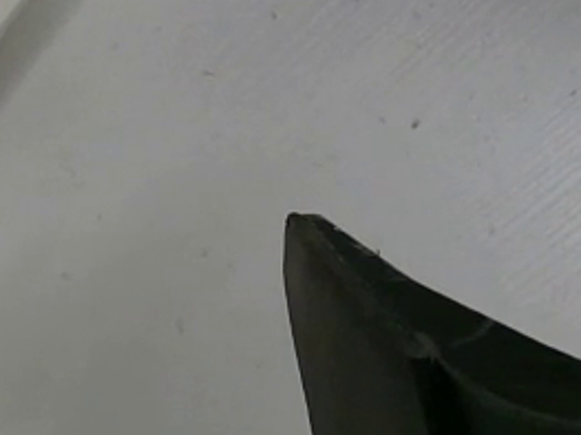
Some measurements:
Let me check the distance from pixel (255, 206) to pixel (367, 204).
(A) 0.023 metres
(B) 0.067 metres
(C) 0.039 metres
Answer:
C
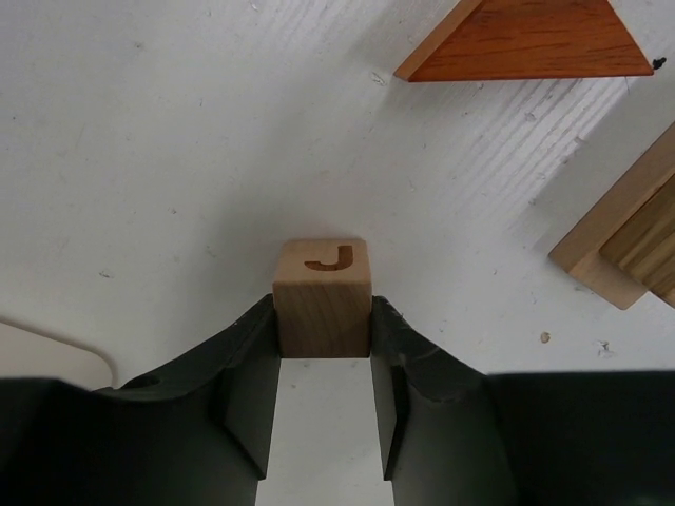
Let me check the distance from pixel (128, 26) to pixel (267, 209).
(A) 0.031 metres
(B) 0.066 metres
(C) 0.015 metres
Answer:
B
